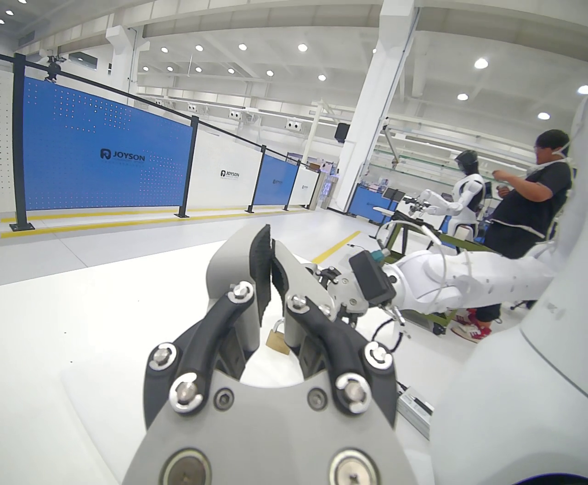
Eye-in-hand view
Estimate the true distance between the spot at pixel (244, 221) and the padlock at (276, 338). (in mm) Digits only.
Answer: 3020
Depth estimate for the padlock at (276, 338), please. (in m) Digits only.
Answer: 0.390
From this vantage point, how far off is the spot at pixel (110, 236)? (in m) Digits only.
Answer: 1.764
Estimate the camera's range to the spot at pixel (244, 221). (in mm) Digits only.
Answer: 3321
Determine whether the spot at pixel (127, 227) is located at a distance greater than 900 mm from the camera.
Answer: yes
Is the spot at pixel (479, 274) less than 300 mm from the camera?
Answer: no
